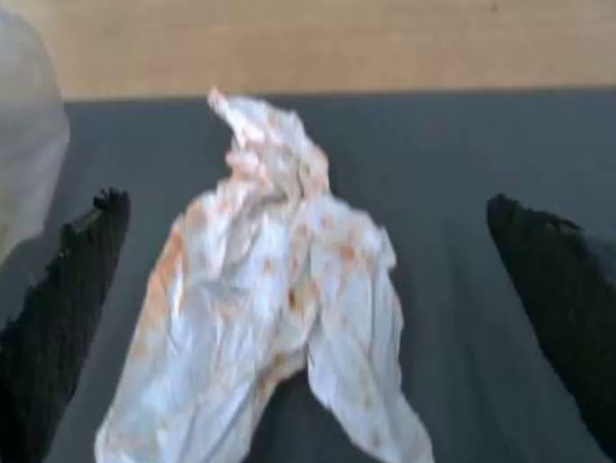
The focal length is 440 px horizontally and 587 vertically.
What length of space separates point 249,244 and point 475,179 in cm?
8.7

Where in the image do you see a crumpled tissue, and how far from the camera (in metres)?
[264,307], 0.122 metres

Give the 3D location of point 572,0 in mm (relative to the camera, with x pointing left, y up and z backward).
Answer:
(-137, 90, -234)

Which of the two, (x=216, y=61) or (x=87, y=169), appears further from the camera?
(x=216, y=61)

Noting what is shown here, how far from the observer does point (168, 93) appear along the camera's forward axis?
0.21 m

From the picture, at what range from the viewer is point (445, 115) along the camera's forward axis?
7.33 inches

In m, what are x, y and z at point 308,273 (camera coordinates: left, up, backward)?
(0.000, -0.009, -0.128)

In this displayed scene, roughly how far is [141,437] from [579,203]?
0.497ft

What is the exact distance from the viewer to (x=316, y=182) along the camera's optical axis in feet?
0.51

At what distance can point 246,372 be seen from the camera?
11.5 cm

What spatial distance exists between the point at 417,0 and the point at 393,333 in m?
0.17

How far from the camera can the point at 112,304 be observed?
14.4cm

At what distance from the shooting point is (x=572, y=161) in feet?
0.56

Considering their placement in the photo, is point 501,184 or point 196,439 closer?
point 196,439

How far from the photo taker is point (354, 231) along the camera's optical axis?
0.449ft

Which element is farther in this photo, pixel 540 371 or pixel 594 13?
pixel 594 13

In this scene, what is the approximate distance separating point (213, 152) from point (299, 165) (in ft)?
0.13

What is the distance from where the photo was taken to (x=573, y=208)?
0.16 metres
